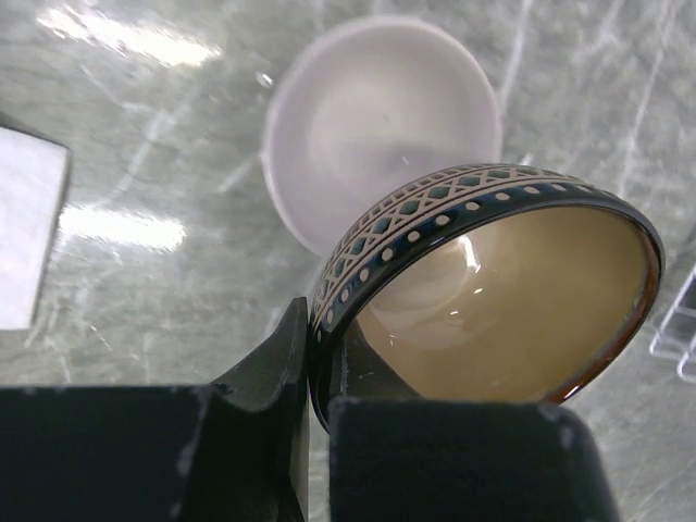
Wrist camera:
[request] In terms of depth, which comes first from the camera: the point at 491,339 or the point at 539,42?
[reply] the point at 491,339
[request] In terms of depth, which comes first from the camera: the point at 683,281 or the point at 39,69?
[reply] the point at 39,69
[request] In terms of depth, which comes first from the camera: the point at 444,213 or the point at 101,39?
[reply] the point at 444,213
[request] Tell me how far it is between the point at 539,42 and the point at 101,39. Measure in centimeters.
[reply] approx. 24 cm
